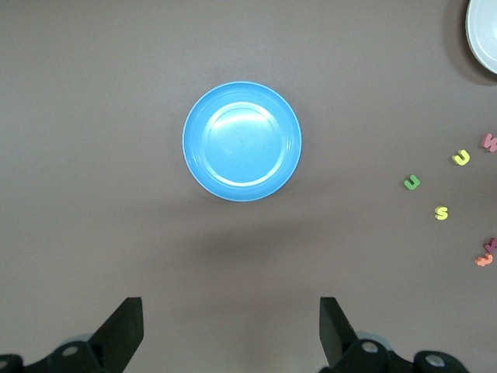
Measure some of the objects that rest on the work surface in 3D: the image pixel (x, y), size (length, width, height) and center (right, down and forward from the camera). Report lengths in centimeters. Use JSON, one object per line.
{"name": "blue plate", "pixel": [241, 141], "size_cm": [19.3, 19.2, 1.9], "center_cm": [-1.0, -7.3, 51.3]}

